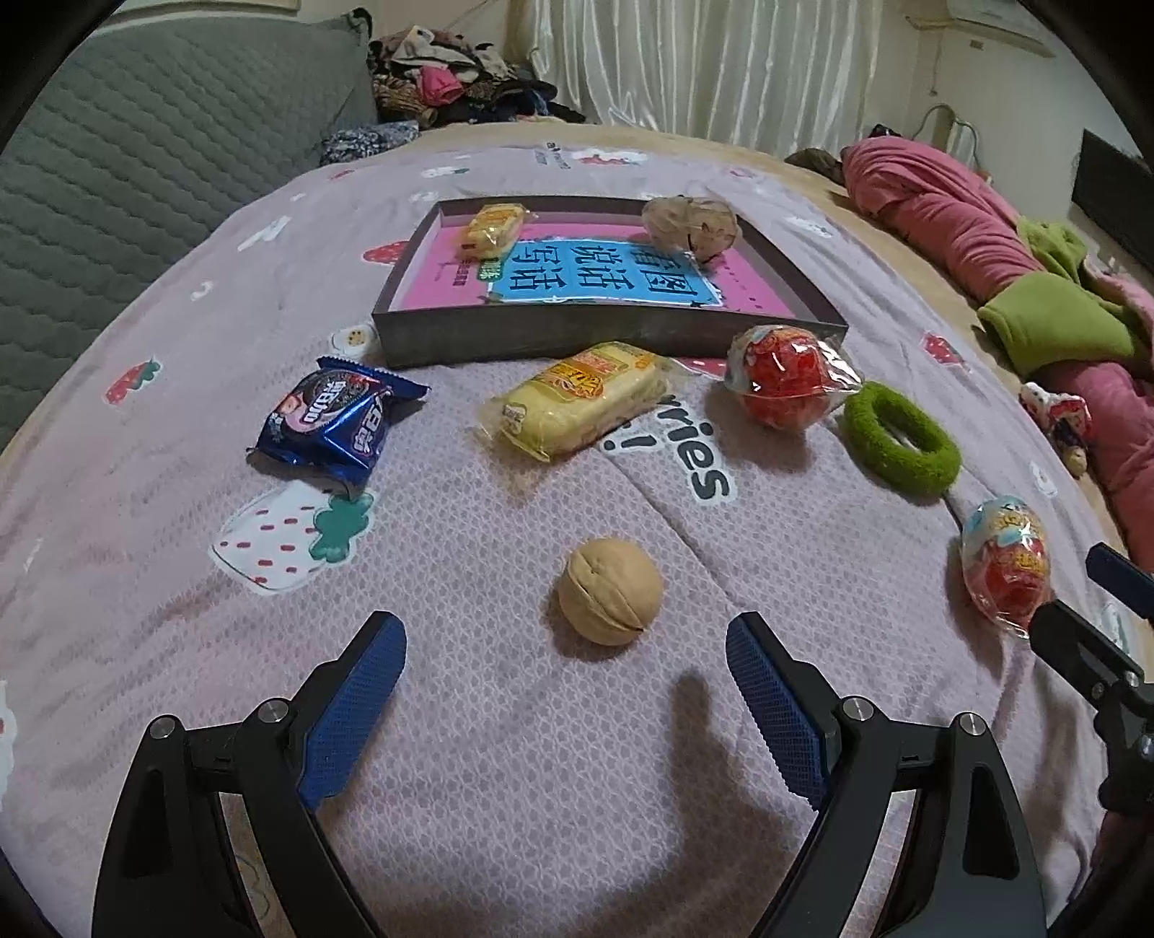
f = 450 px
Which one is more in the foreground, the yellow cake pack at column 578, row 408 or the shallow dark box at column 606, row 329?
yellow cake pack
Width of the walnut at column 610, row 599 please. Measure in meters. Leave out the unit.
0.033
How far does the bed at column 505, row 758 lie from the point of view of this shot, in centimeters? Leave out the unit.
11.2
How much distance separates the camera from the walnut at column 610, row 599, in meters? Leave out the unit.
0.129
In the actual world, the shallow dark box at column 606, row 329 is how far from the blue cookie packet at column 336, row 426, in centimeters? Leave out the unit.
15.3
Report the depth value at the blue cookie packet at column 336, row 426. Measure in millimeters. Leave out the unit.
169
